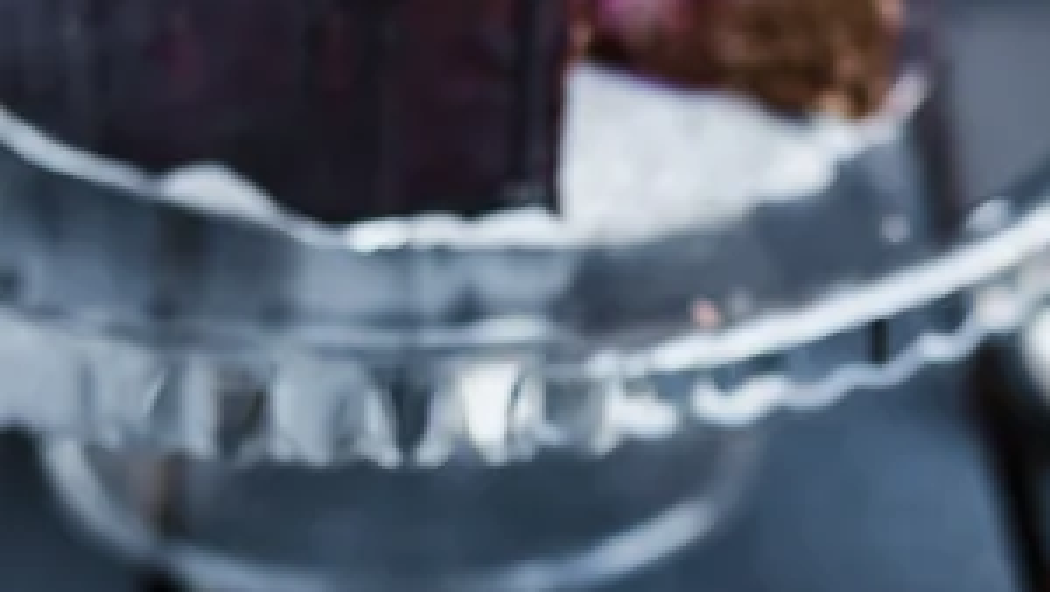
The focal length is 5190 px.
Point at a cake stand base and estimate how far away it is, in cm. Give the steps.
Pixel: (407, 520)
Edges: (85, 527), (736, 506)
Span in pixels = sqrt((736 - 85)^2 + (527 - 506)^2) = 651 px
Physical span ≈ 12.5 cm
Distance = focal length * physical span / span in pixels = 5190 * 12.5 / 651 = 99.7 cm
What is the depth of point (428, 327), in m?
0.92
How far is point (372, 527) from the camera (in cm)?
99.4
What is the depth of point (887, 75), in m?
1.04
